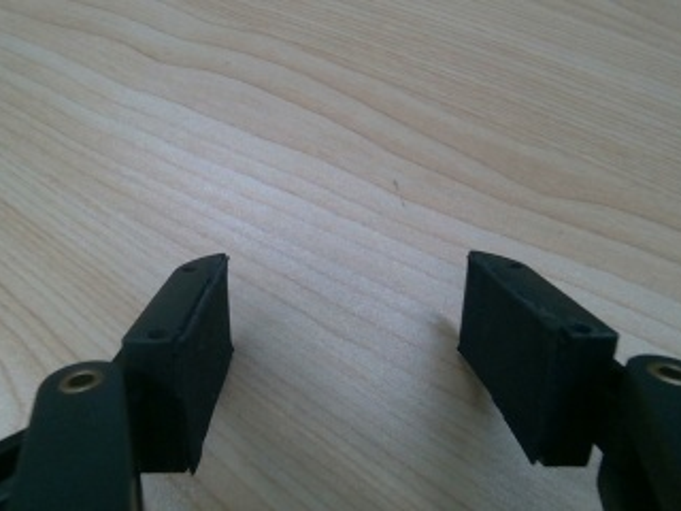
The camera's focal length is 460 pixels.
Relative to the camera, pixel (x=98, y=318) sits at a depth of 10.9 cm.
Pixel (x=122, y=262) is at a depth of 11.7 cm.
Seen from the camera, pixel (x=224, y=188) lies at a depth of 13.2 cm.
